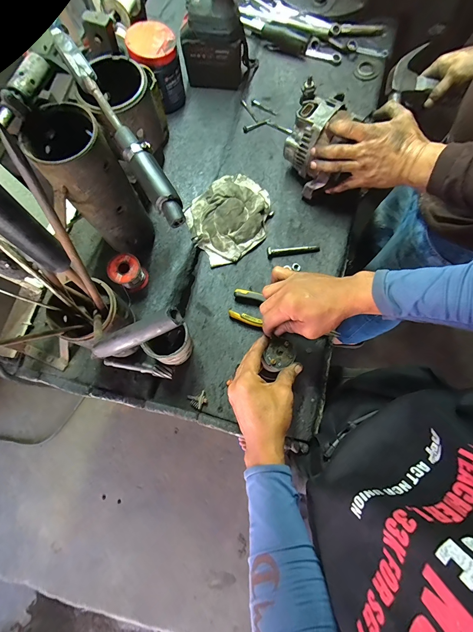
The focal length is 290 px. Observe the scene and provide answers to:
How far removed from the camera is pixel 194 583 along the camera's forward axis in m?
1.165

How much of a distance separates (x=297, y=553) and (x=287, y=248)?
45.2cm

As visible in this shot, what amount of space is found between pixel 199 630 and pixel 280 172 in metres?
1.640

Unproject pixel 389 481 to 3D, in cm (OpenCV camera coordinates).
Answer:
(14.5, 15.6, 27.0)

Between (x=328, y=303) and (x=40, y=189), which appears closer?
(x=40, y=189)

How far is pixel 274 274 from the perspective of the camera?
16.80 inches

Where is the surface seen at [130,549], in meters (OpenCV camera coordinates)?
(-0.448, 0.989, 1.213)

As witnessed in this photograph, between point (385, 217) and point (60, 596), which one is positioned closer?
point (385, 217)

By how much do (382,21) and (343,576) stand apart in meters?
1.046

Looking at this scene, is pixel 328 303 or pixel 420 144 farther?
pixel 420 144

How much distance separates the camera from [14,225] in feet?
0.746

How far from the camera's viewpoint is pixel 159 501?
4.018 ft

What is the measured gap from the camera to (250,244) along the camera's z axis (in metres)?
0.556

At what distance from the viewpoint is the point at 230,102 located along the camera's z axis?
0.632m

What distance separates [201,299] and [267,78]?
0.556 metres

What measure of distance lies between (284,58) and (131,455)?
4.794ft

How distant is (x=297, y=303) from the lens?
0.362 m

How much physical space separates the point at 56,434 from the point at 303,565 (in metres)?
1.339

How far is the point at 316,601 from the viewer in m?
0.277

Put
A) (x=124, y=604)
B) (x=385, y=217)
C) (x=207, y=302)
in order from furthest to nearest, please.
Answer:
(x=124, y=604) → (x=385, y=217) → (x=207, y=302)

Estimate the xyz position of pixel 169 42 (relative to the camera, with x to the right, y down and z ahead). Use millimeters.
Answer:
(-124, -504, 528)

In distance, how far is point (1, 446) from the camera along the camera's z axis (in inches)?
49.59

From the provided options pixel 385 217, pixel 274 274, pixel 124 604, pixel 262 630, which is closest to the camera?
pixel 262 630
